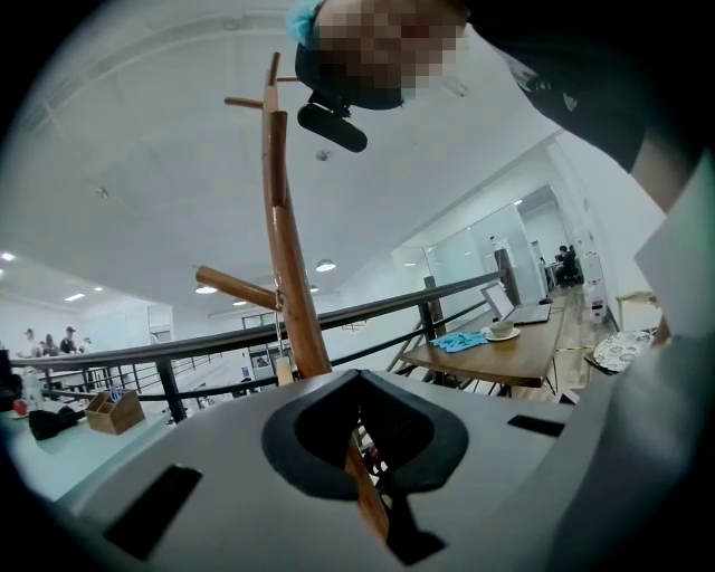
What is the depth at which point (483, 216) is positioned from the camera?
3.230m

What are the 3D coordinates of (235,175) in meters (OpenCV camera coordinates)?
(-2.044, -1.871, 2.160)

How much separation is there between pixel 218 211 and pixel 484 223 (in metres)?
5.848

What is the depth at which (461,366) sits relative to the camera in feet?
1.564

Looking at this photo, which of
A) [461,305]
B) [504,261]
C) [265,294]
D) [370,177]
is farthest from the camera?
[461,305]

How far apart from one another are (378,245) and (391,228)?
0.637 metres

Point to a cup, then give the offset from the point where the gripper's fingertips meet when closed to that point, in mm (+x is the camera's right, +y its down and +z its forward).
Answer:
(502, 330), offset (590, 124, 450)

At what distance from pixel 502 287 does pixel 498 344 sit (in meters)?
0.594

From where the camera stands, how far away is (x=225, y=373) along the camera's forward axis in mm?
4958

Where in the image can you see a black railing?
(168, 355)

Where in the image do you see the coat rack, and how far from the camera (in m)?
(284, 246), 0.157 m

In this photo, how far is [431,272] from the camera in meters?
4.810

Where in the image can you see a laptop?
(530, 314)

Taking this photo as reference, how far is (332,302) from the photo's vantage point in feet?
23.782

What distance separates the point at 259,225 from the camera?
3.560 meters

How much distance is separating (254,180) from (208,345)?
3062 millimetres

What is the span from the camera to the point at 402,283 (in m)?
4.120

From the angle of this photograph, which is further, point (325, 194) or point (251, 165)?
point (325, 194)

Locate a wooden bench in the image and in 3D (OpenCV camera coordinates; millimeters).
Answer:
(492, 355), at (457, 233, 460)

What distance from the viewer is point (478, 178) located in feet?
5.513

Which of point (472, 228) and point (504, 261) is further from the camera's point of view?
point (472, 228)

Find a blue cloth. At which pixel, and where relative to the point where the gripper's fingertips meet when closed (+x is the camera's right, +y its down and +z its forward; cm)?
(458,342), offset (45.0, 19.7, 56.8)

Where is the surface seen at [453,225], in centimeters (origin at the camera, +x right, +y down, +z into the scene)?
(249.8, -162.5, 391.7)
